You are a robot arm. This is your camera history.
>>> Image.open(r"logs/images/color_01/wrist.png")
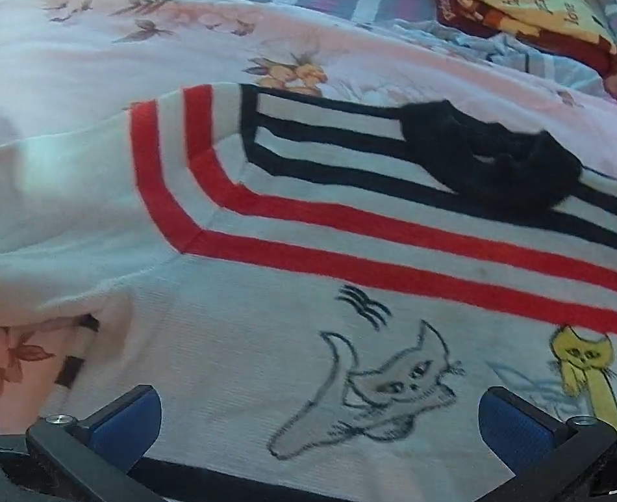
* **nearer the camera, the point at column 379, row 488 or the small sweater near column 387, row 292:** point at column 379, row 488
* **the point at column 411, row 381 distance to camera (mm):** 235
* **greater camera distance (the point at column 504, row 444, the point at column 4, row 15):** point at column 4, row 15
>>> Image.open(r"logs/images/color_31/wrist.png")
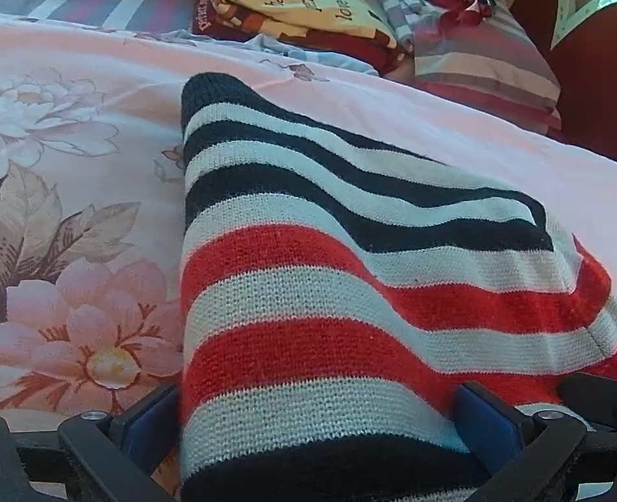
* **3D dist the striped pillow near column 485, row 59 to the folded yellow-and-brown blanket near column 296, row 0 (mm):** 493
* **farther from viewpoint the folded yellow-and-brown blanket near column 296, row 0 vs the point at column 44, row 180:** folded yellow-and-brown blanket near column 296, row 0
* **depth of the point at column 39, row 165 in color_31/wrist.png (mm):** 202
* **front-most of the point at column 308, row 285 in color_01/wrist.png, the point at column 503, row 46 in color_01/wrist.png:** point at column 308, row 285 in color_01/wrist.png
